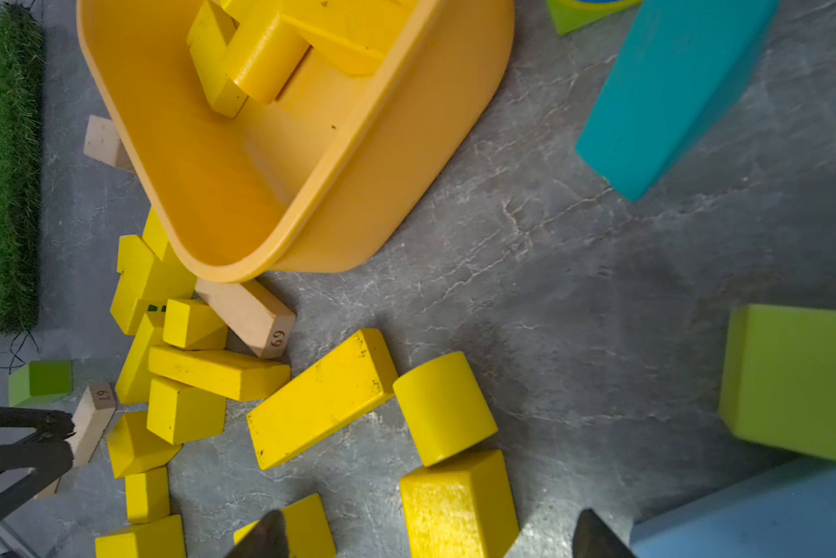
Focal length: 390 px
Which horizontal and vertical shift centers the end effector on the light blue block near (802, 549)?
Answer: Right by 93 mm / down by 4 mm.
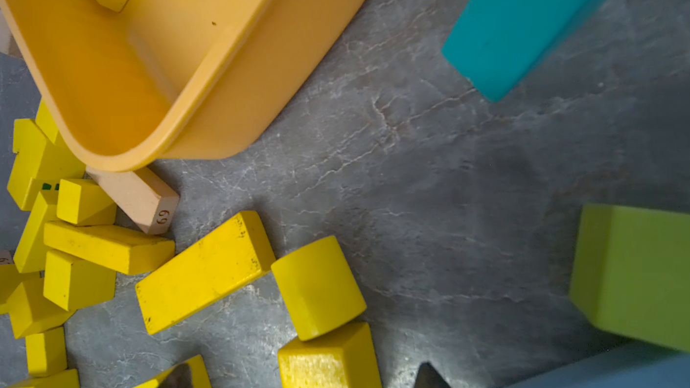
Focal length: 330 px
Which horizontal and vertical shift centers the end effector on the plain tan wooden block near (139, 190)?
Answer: Left by 96 mm / up by 5 mm.
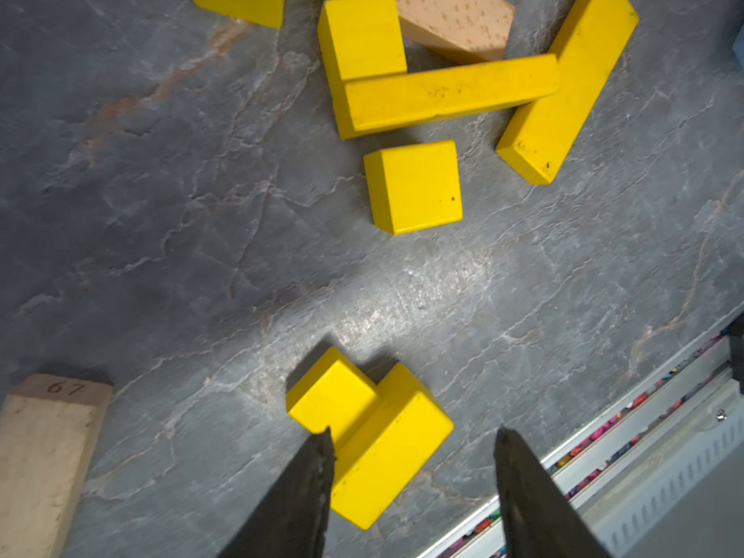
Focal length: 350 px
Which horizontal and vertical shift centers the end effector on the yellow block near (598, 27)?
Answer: Right by 93 mm / up by 105 mm.
